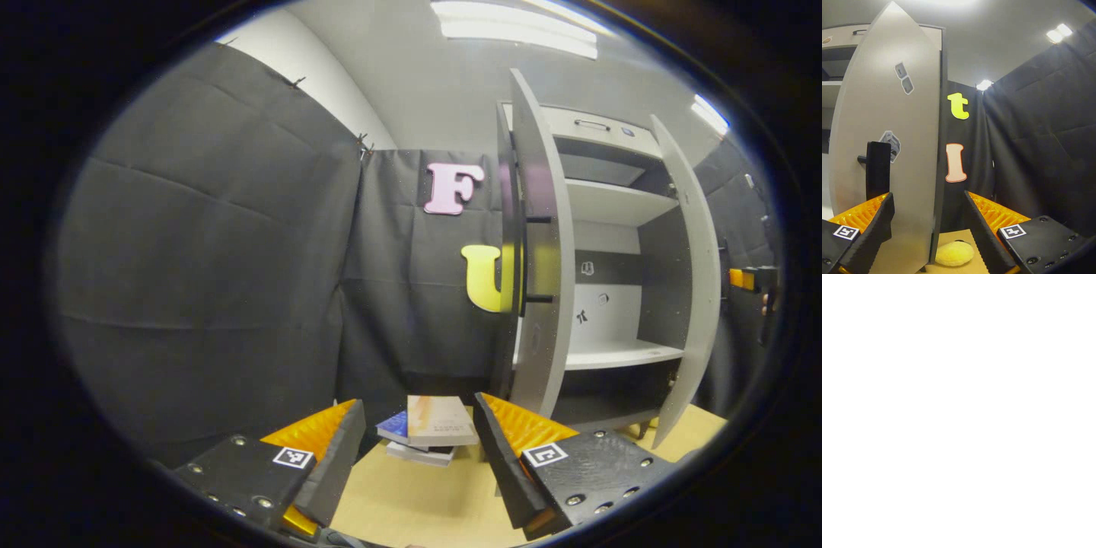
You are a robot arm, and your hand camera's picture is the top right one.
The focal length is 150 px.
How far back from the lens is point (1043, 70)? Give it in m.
approximately 0.721 m
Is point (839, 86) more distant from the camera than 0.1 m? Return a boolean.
true
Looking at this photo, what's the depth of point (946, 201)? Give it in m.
approximately 0.898 m
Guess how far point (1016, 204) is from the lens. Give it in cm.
approximately 87.0 cm
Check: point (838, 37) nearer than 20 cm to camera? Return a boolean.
false
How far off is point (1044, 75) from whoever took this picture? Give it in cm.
approximately 72.3 cm
